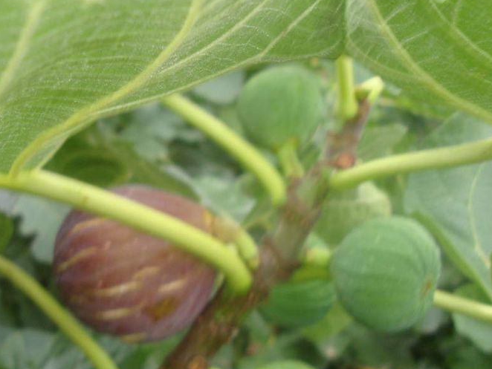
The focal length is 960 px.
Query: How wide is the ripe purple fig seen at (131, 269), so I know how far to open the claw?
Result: 4.5 centimeters
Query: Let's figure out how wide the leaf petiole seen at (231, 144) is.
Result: 0.6 centimeters
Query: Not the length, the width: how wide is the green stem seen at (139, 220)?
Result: 0.6 centimeters
